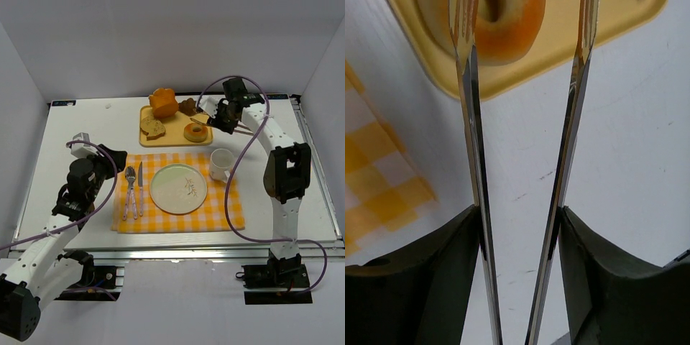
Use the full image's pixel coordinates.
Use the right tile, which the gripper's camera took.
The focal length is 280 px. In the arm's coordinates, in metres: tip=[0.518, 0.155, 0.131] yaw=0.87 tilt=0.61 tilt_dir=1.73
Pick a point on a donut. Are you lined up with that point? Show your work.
Donut: at (505, 22)
Going straight down, the gripper lands at: (469, 146)
Error right in the picture ≈ 0.020 m
Error up in the picture ≈ 0.091 m
Picture right, in the arm's axes = (cos(yaw), sin(yaw)) = (cos(0.87), sin(0.87)) = (0.645, 0.764)
Picture up, in the arm's axes = (-sin(yaw), cos(yaw)) = (-0.764, 0.645)
Move = error right · picture right + error up · picture up = 0.020 · (0.645, 0.764) + 0.091 · (-0.764, 0.645) = (-0.057, 0.074) m
Goal = tip + move = (0.518, 0.155) + (-0.057, 0.074) = (0.461, 0.229) m
Distance to move = √((-0.057)² + 0.074²) = 0.093 m
Lined up (within 0.02 m)? 0.093 ≥ 0.02, so no
